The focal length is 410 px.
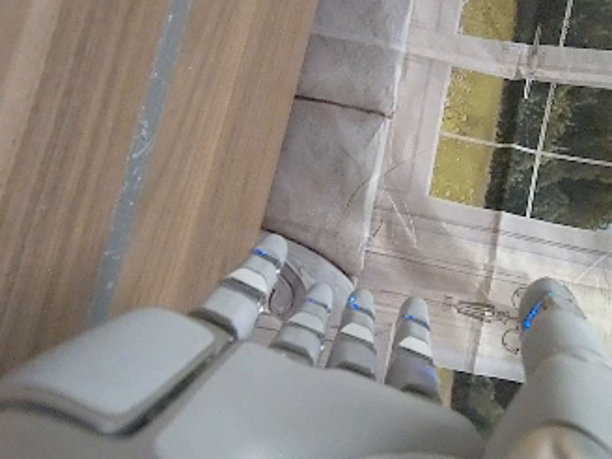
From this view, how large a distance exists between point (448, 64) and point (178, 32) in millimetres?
358

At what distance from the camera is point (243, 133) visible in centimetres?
40.1

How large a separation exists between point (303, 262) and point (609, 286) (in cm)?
37.9

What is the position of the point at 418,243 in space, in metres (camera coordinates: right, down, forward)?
(0.142, 0.016, 0.499)

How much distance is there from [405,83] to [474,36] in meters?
0.102

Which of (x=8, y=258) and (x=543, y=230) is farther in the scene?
(x=543, y=230)

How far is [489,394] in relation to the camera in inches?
18.62

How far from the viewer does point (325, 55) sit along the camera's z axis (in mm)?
541

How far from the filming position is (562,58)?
473mm

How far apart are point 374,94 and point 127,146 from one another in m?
0.348

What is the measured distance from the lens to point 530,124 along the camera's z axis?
0.482 metres

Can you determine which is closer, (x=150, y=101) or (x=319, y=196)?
(x=150, y=101)

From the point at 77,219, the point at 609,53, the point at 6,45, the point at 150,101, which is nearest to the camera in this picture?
the point at 6,45

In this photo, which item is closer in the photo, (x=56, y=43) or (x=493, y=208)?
(x=56, y=43)

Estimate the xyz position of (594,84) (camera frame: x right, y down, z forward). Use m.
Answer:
(0.343, -0.160, 0.458)

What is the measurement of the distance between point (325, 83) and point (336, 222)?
161mm

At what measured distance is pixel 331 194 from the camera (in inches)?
20.58

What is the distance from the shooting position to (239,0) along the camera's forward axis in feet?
1.115

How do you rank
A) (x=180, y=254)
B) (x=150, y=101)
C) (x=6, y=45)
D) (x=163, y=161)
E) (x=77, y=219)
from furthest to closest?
1. (x=180, y=254)
2. (x=163, y=161)
3. (x=150, y=101)
4. (x=77, y=219)
5. (x=6, y=45)

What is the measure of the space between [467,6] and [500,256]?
290mm

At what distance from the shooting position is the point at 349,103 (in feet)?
1.737

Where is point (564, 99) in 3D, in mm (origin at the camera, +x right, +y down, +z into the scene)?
(313, -146, 470)

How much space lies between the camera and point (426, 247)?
0.496m
